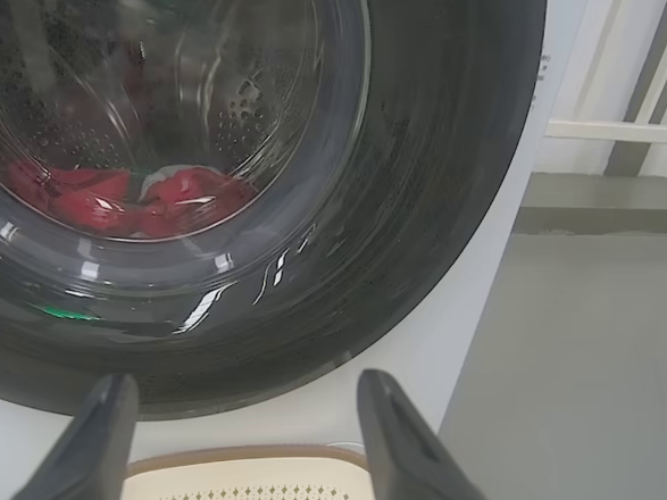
<question>Locate the cream basket with one point.</question>
<answer>x=246, y=469</answer>
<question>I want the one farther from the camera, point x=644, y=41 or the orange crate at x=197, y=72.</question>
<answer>Not in the image.</answer>
